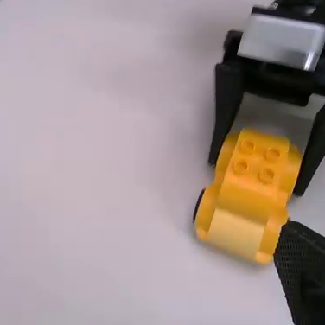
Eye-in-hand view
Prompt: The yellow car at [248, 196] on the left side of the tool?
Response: no

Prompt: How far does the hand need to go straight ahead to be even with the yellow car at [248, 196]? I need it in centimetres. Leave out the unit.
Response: 10.4

